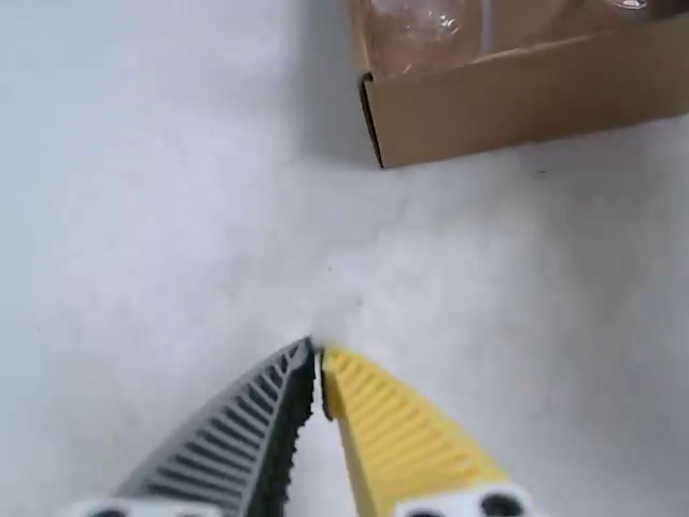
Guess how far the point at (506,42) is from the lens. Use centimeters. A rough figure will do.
Roughly 22 centimeters.
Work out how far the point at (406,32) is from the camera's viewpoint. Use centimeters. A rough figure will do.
24 centimeters from the camera.
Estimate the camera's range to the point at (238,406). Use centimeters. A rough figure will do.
It's roughly 10 centimeters from the lens.
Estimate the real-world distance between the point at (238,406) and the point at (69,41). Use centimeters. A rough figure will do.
About 31 centimeters.
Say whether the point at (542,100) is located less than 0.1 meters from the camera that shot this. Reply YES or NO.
NO
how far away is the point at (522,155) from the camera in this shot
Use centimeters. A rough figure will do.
Somewhere near 21 centimeters.
